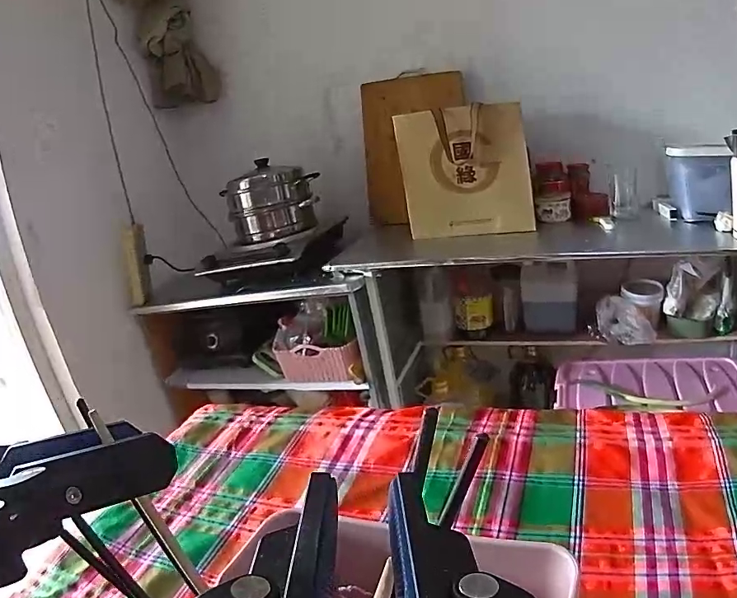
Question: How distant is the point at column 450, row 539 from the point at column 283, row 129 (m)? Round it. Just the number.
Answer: 1.63

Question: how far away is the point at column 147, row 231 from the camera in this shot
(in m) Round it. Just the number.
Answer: 1.46

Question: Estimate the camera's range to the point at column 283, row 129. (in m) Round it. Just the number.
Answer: 1.58

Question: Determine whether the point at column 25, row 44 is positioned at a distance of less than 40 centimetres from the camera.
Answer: No

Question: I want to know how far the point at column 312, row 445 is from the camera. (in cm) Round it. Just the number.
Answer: 52

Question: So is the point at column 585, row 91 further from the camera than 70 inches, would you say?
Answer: No

